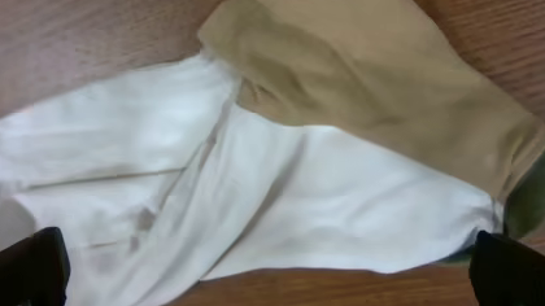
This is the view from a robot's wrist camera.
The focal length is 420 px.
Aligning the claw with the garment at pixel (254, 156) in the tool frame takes 0.5 inches left and 1.5 inches down.
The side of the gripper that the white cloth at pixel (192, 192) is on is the left.
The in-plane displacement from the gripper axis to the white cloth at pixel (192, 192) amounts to 1.7 inches left and 2.3 inches down.
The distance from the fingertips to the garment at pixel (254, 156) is 4.2 inches.
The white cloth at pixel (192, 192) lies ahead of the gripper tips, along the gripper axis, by 3.8 inches.
